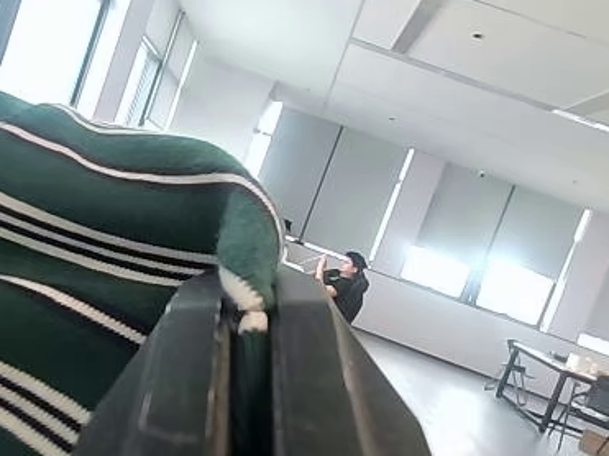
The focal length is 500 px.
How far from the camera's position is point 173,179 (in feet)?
0.34

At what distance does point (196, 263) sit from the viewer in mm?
99

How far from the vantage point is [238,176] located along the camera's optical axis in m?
0.10

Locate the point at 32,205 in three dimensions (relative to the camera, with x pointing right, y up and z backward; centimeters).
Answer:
(-6.4, 0.5, -11.0)

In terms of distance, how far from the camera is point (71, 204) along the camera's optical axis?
0.11 meters

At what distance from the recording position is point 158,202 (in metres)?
0.10

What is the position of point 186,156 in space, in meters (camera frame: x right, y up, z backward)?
(-0.025, 0.015, -0.106)

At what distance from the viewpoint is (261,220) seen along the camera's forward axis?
9.1cm

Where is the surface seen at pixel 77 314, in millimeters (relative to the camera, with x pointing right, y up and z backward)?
(-47, -18, -97)

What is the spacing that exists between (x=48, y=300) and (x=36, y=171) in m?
0.03

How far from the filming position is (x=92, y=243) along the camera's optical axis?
0.11m

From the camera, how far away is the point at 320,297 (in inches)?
3.02

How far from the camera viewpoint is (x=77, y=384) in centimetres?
8.9
